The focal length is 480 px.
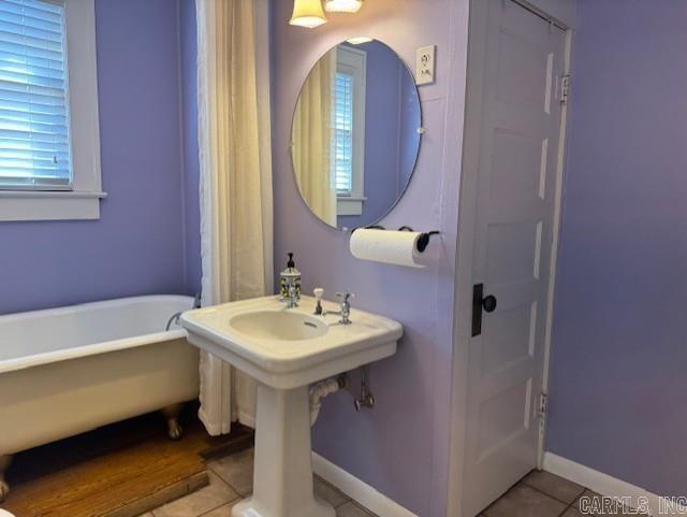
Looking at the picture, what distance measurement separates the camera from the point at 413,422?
1.71 metres

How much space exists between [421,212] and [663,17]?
3.65 ft

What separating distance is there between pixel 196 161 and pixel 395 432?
185 cm

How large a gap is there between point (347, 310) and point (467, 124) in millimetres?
749

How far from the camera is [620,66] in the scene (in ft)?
5.96

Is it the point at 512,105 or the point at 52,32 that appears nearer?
the point at 512,105

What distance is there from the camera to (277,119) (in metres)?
2.18

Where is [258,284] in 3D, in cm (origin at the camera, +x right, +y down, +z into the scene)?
(-40, 12, 223)

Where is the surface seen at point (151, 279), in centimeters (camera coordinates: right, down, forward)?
(-114, 13, 286)

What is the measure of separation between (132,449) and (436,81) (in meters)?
2.05

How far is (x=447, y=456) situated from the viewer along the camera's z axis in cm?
162

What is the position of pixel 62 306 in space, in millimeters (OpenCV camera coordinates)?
(-1481, 255, 2539)

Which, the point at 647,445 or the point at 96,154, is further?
the point at 96,154

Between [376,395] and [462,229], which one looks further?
[376,395]

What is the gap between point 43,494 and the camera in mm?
1885

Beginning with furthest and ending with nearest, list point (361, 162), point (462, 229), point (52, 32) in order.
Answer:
point (52, 32)
point (361, 162)
point (462, 229)

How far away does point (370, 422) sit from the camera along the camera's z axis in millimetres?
1863

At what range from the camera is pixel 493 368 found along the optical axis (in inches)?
71.1

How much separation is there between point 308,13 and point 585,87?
44.2 inches

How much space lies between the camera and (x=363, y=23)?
1.75 m

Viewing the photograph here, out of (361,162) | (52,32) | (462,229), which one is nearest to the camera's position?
(462,229)

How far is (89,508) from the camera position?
1.81 meters

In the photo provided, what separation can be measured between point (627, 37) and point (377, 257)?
1258 mm
